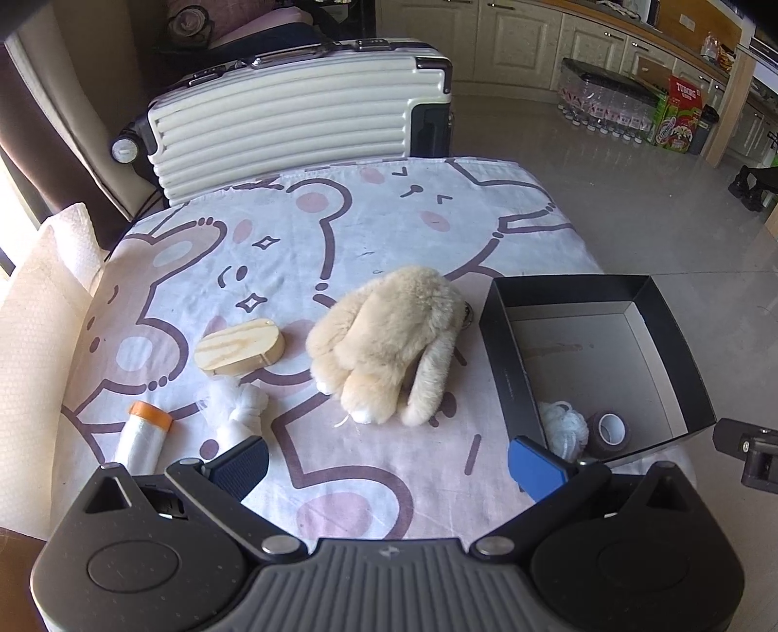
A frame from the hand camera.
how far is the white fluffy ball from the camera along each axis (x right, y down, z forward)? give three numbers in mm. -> 137, 58, 257
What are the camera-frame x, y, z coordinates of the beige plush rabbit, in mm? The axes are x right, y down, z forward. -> -3, -12, 285
